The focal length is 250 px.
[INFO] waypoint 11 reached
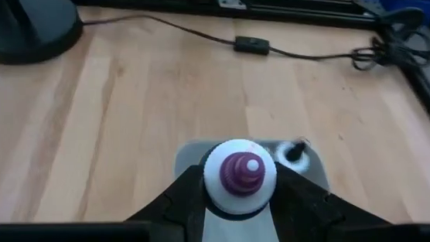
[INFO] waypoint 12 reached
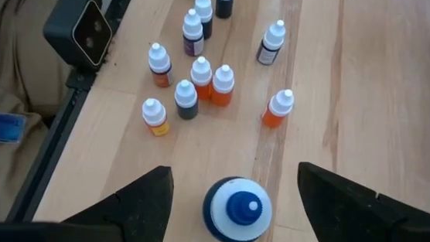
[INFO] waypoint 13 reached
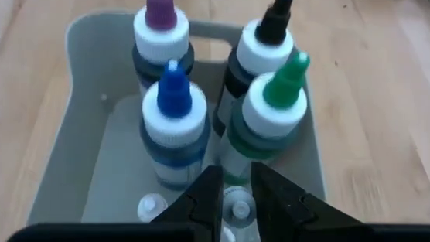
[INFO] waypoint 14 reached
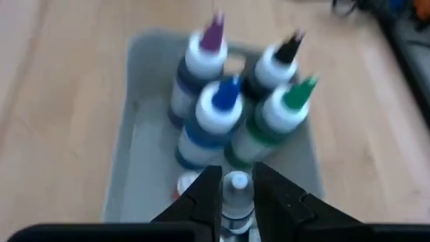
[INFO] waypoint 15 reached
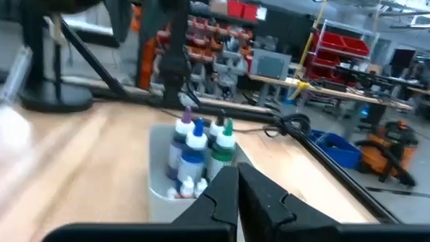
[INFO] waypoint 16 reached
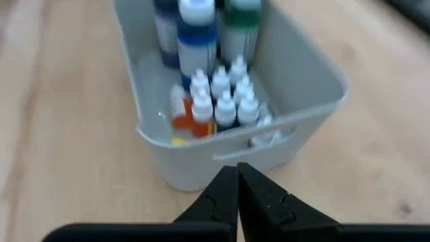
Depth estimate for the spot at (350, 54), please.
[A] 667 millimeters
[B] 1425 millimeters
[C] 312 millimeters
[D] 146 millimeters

C

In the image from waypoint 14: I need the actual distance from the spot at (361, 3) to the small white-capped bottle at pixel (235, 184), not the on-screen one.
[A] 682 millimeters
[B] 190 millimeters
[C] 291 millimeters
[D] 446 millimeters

D

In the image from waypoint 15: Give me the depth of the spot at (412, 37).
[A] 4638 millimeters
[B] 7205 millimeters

A

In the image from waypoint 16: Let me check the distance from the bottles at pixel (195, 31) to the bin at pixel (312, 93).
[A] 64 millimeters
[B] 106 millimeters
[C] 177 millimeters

B

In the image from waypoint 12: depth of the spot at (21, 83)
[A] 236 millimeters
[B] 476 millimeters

B

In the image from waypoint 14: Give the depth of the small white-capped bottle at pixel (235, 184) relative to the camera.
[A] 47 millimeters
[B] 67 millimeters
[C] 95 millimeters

C

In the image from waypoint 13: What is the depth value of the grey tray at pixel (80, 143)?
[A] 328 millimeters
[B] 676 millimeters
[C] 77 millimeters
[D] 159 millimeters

D

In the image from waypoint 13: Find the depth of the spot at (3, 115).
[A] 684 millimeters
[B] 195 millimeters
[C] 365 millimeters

B

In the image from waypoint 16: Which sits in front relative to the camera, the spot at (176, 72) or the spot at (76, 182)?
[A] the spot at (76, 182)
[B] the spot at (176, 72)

A

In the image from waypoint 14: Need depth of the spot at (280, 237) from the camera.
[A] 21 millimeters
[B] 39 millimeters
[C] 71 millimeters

C

